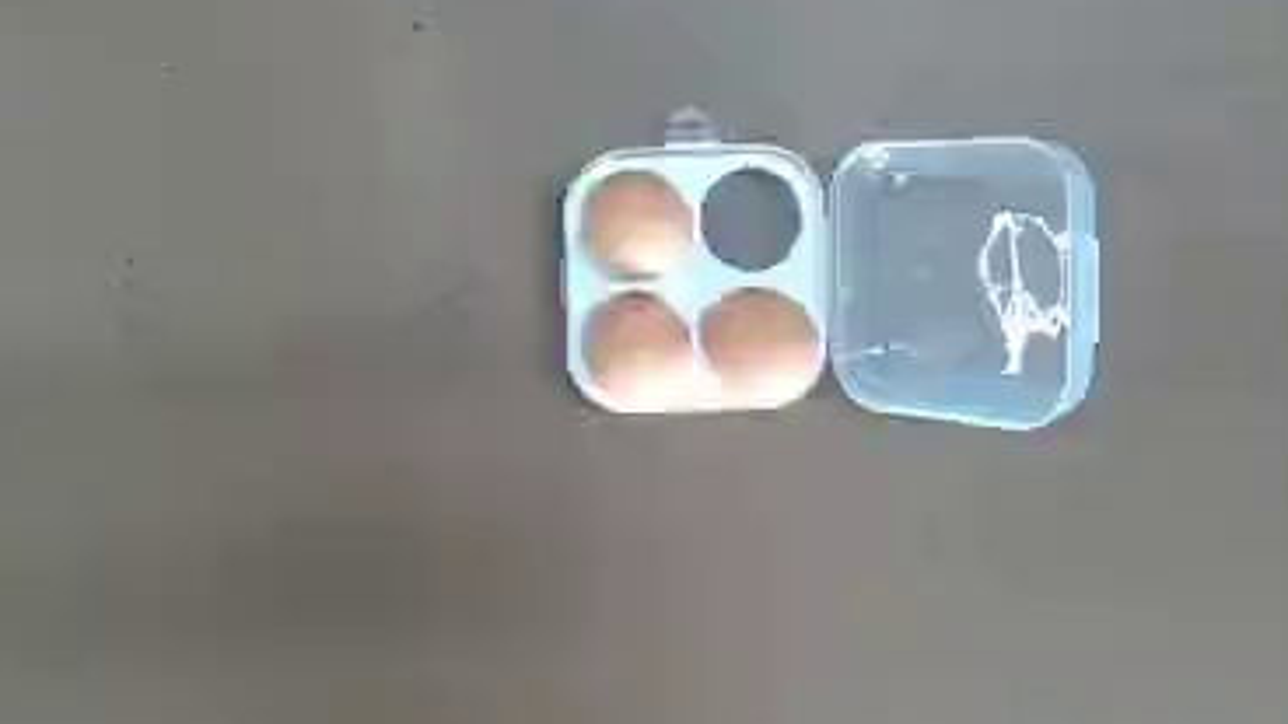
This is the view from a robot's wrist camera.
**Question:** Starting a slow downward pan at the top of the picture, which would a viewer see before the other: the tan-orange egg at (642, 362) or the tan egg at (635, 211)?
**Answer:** The tan egg.

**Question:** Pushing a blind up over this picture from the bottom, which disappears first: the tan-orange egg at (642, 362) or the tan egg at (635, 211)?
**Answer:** The tan-orange egg.

